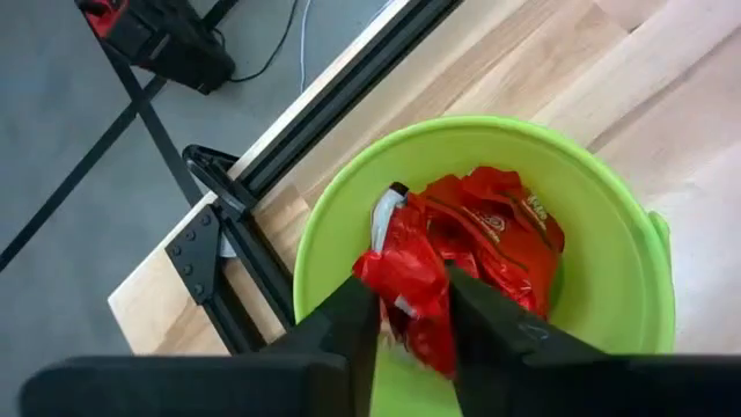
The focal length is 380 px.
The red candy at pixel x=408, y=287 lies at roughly 4 inches from the camera.
